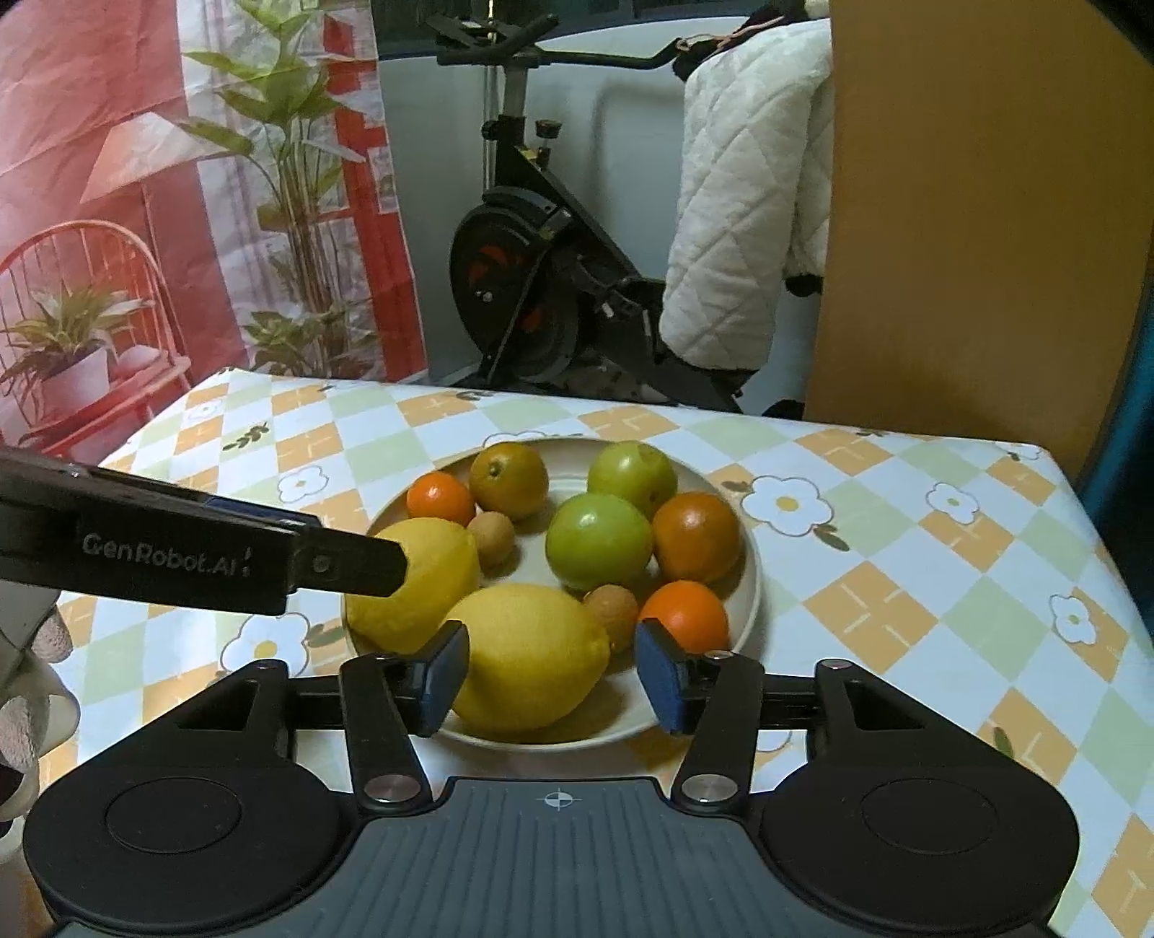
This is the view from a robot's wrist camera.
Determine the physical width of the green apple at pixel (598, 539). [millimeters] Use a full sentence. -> Width-wise, the green apple at pixel (598, 539) comes in at 47 millimeters.
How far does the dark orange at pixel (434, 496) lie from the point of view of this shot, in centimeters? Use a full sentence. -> The camera is separated from the dark orange at pixel (434, 496) by 26.8 centimeters.
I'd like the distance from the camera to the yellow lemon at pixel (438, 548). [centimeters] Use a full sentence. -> The distance from the camera to the yellow lemon at pixel (438, 548) is 22.2 centimeters.
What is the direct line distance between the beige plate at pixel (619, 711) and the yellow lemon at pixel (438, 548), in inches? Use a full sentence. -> Between the beige plate at pixel (619, 711) and the yellow lemon at pixel (438, 548), the distance is 3.9 inches.
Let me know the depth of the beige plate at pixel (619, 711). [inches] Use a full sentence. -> The distance between the lens and the beige plate at pixel (619, 711) is 8.0 inches.
